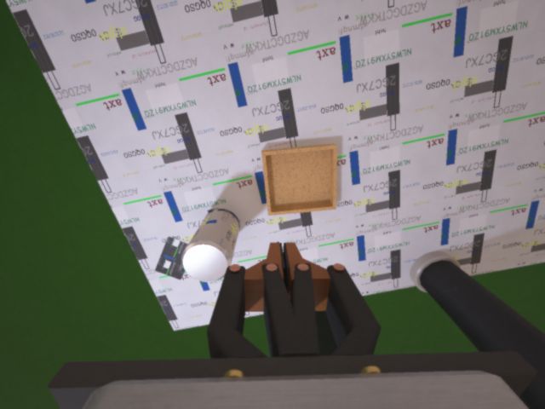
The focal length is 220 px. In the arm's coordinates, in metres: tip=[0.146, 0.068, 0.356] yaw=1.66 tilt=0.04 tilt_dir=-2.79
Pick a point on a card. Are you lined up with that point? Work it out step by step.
Card: pixel (172, 258)
Where the gripper would land: (271, 164)
Offset right in the image ≈ -0.188 m
Offset up in the image ≈ -0.187 m
Image right, in the arm's axes = (cos(yaw), sin(yaw)) = (cos(1.66), sin(1.66)) = (-0.089, 0.996)
Image up, in the arm's axes = (-sin(yaw), cos(yaw)) = (-0.996, -0.089)
Move = offset right × image right + offset up × image up = -0.188 × (-0.089, 0.996) + (-0.187) × (-0.996, -0.089) = (0.203, -0.171) m
Goal = tip + move = (0.146, 0.068) + (0.203, -0.171) = (0.349, -0.103) m
Length of the move = √(0.203² + (-0.171)²) = 0.265 m
Lined up (within 0.02 m)? 0.265 ≥ 0.02, so no
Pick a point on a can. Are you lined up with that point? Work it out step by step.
Can: pixel (212, 246)
Where the gripper would land: (271, 164)
Offset right in the image ≈ -0.077 m
Offset up in the image ≈ -0.085 m
Image right, in the arm's axes = (cos(yaw), sin(yaw)) = (cos(1.66), sin(1.66)) = (-0.089, 0.996)
Image up, in the arm's axes = (-sin(yaw), cos(yaw)) = (-0.996, -0.089)
Move = offset right × image right + offset up × image up = -0.077 × (-0.089, 0.996) + (-0.085) × (-0.996, -0.089) = (0.092, -0.069) m
Goal = tip + move = (0.146, 0.068) + (0.092, -0.069) = (0.238, -0.001) m
Length of the move = √(0.092² + (-0.069)²) = 0.115 m
Lined up (within 0.02 m)? 0.115 ≥ 0.02, so no
